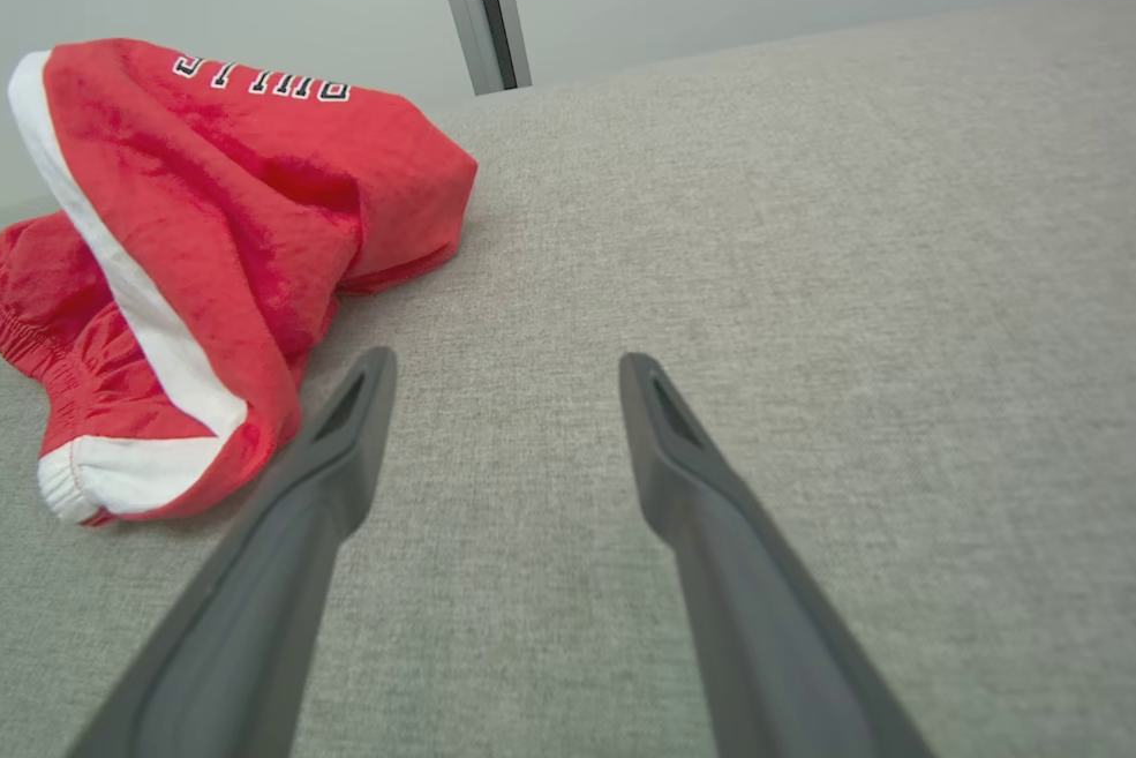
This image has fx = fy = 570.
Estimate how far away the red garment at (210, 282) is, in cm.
17.7
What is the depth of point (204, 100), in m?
0.180
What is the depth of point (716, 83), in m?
0.305
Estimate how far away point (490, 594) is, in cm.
13.2
